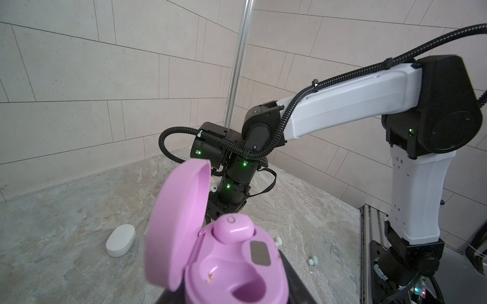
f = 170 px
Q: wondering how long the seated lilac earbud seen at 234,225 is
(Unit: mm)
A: 21 millimeters.
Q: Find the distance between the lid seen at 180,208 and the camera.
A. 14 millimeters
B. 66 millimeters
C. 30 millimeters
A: B.
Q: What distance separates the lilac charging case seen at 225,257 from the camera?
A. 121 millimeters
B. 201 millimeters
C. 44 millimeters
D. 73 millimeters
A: D.
